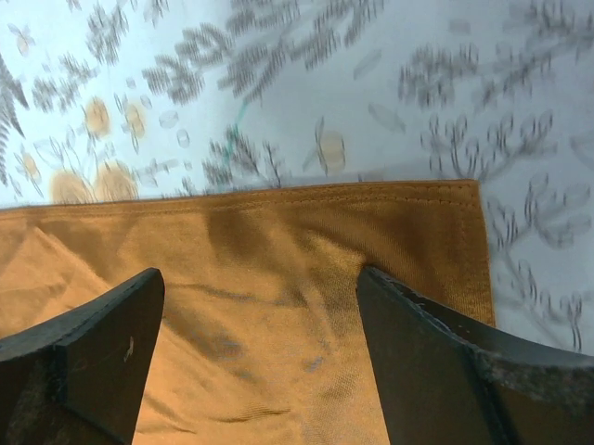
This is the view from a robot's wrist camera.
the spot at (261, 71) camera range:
152 mm.
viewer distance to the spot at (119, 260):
213 mm.
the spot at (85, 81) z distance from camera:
193 mm.
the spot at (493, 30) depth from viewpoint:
119 mm.
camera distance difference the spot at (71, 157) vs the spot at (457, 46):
88 mm.
